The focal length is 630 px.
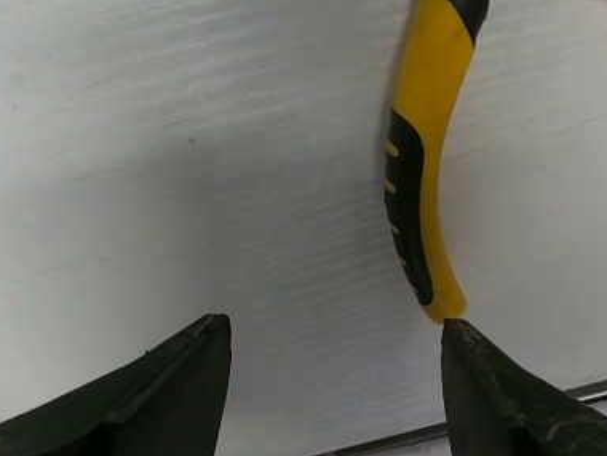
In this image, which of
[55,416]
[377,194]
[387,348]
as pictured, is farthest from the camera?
[387,348]

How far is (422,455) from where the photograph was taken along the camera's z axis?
8.10 inches

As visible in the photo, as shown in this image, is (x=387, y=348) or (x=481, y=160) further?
(x=387, y=348)

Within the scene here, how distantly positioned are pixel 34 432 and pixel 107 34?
0.288 feet

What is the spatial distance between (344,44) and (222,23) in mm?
26

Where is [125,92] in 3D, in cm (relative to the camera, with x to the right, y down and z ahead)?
(-3.9, -3.0, 14.4)

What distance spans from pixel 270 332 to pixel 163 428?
0.080m

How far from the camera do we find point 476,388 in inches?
3.87

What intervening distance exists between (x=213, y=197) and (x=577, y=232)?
0.098 metres

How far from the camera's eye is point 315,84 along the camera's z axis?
0.472ft

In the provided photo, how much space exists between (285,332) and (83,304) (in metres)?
0.055

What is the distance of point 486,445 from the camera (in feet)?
0.298

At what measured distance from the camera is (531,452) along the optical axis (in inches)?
2.75

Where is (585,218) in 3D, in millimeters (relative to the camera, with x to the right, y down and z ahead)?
(76, -3, 164)

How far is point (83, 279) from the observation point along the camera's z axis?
16.9cm

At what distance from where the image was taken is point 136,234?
0.532 ft

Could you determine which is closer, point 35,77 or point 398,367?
point 35,77

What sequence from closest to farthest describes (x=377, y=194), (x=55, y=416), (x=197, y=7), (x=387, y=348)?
(x=55, y=416) → (x=197, y=7) → (x=377, y=194) → (x=387, y=348)

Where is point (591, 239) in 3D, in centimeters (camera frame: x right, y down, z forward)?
(8.0, 0.3, 16.7)

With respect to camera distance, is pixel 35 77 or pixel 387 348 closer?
pixel 35 77

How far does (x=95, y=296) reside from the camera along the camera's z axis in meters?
0.172

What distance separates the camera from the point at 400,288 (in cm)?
17.3
